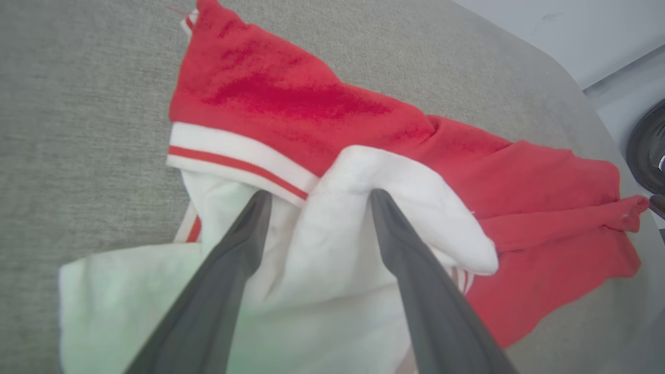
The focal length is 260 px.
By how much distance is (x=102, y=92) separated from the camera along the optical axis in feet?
0.37

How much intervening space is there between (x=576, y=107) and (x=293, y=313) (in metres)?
0.50

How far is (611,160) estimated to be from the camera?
1.148 ft

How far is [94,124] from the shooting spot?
0.10 meters

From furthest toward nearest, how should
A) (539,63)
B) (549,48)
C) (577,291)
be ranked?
(549,48), (539,63), (577,291)

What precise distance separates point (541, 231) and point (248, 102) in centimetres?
21.6

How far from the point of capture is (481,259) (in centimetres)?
11.4

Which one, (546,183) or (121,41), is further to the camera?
(546,183)

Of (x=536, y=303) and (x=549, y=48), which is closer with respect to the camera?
(x=536, y=303)

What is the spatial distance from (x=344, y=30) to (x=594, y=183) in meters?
0.29

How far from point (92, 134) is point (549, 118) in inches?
16.64

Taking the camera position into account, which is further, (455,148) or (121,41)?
(455,148)

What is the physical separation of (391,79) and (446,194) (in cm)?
11.5

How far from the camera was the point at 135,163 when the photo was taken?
0.350ft

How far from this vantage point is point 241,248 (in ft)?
0.24

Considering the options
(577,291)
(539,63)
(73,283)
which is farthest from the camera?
(539,63)

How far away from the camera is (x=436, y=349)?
55 mm

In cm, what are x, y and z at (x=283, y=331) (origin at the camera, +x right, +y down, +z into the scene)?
(-1.9, 6.2, 10.1)

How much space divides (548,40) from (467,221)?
2.821 ft

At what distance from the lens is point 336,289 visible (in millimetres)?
105

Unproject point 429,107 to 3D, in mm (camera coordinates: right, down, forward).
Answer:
(79, -56, 204)

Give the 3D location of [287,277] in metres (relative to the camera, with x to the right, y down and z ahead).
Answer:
(-0.017, 0.038, 0.097)

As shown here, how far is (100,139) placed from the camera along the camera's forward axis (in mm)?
104
